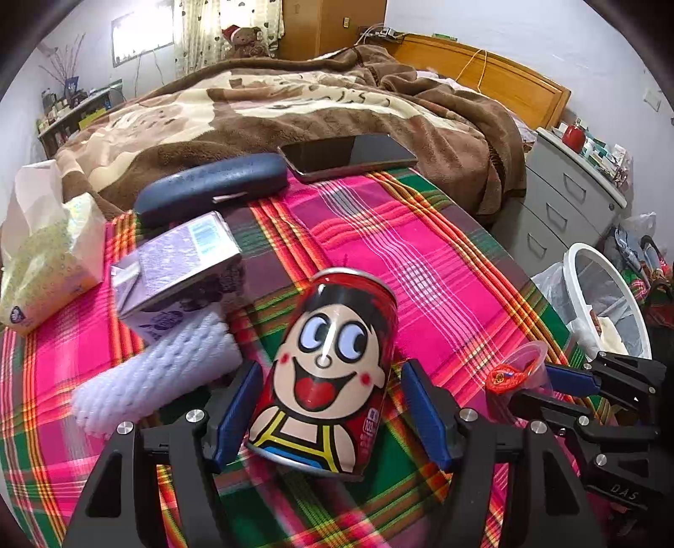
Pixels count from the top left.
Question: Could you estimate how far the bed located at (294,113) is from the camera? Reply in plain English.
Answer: 42.6cm.

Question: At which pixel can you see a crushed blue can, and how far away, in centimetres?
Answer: I can't tell, because I don't see any crushed blue can.

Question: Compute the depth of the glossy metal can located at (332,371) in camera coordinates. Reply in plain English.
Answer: Close to 8.7cm.

